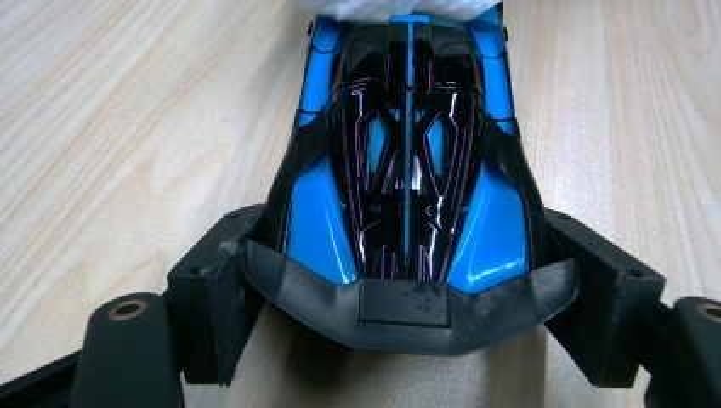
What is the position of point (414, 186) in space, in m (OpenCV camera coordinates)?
(0.011, -0.004, 0.077)

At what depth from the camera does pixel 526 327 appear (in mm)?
64

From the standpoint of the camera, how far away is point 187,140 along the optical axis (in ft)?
0.432

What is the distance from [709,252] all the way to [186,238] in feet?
0.516

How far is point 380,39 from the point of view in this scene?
0.301ft

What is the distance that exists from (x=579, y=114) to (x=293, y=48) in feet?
0.376

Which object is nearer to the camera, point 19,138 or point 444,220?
point 444,220

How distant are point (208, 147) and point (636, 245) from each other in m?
0.142

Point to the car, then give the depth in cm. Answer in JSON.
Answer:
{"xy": [408, 170], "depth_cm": 7.8}

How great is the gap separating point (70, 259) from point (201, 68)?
84 mm

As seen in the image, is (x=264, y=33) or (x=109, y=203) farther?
(x=264, y=33)

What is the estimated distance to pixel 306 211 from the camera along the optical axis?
0.255ft

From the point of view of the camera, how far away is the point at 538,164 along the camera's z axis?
0.410ft

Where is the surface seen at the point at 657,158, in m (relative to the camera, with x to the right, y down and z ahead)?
(0.101, -0.016, 0.125)

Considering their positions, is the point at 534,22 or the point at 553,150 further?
the point at 534,22

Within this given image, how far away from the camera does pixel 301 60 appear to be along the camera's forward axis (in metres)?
0.151

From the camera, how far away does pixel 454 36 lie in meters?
0.094

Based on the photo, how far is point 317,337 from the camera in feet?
0.327
